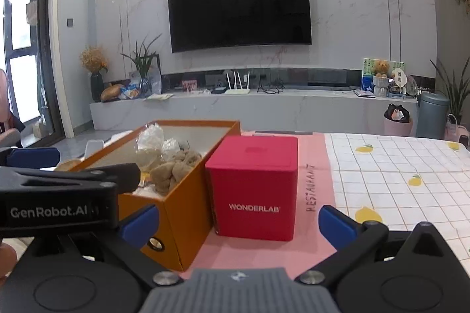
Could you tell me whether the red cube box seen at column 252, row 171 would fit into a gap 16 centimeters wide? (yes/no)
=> Yes
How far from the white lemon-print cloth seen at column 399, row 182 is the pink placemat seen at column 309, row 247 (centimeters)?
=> Straight line: 27.1 centimeters.
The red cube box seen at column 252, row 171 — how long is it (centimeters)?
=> Approximately 15.2 centimeters.
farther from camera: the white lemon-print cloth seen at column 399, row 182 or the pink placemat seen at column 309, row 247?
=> The white lemon-print cloth sits farther back.
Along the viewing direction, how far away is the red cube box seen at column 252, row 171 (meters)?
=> Depth: 0.295 meters.
